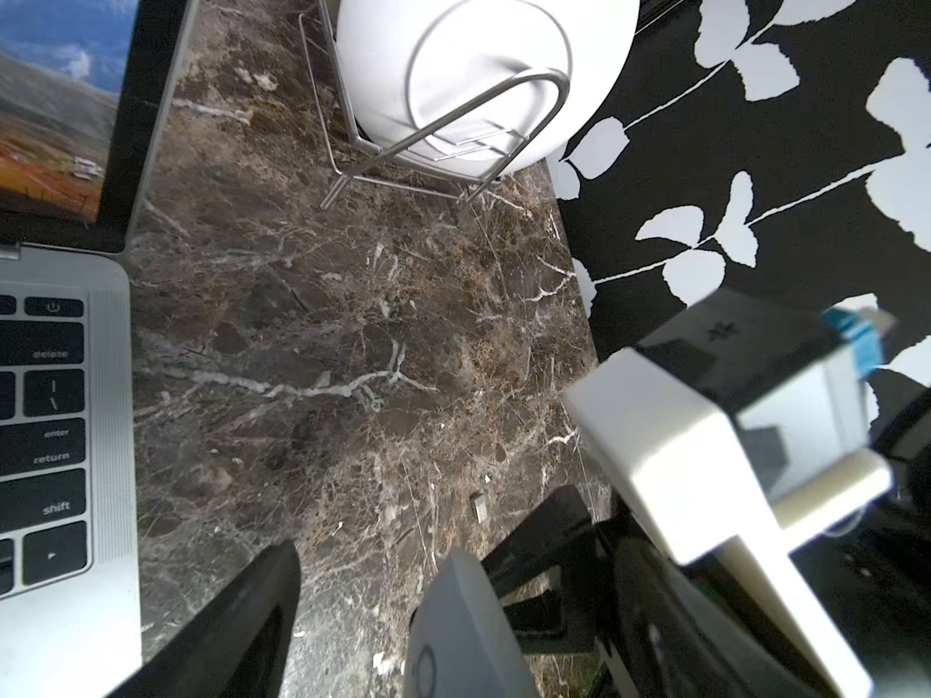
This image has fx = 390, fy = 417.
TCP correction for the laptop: 12.7 centimeters left; 9.9 centimeters up
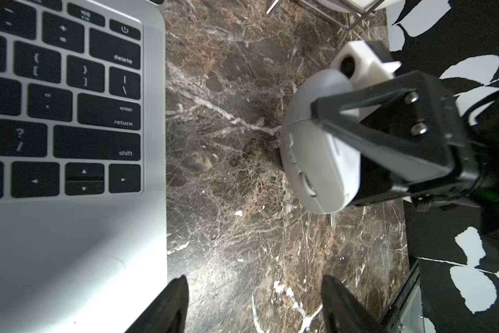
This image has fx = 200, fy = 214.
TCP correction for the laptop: 10.1 centimeters left; 4.8 centimeters up
